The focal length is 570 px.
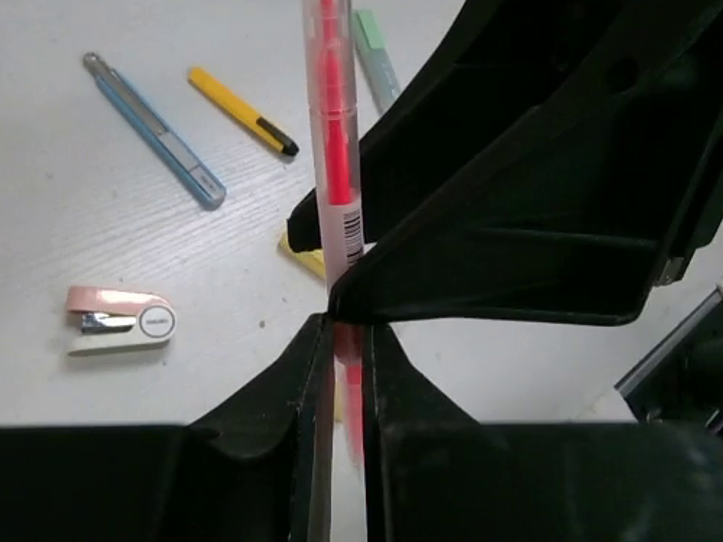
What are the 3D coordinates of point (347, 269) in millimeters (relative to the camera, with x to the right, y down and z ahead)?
(-3, 0, 134)

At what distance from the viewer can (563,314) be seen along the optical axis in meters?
0.14

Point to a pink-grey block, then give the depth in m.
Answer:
(122, 320), 0.352 m

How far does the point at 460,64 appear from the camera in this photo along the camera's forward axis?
150mm

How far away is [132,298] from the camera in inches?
14.05

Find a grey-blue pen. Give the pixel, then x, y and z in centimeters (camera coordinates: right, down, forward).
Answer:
[153,130], at (-14.9, -10.1, 40.8)

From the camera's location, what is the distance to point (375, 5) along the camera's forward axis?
20.84 inches

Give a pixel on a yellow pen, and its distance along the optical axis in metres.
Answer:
(242, 110), 0.438 metres

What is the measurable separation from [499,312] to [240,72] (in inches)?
14.93

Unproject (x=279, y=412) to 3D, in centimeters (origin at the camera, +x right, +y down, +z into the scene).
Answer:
(-1.2, 2.1, 8.4)

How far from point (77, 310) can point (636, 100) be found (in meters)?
0.33

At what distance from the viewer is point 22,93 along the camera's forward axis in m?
0.39

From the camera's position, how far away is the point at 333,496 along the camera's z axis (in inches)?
4.35

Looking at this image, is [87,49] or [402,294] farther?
[87,49]

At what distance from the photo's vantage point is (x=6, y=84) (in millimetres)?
384

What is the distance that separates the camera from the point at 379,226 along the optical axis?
6.48 inches

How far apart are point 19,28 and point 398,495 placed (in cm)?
47.5

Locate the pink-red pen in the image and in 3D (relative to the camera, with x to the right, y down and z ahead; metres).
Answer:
[331, 129], at (-0.006, -0.028, 0.113)

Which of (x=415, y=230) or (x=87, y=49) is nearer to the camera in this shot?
(x=415, y=230)

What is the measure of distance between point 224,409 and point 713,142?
0.374ft
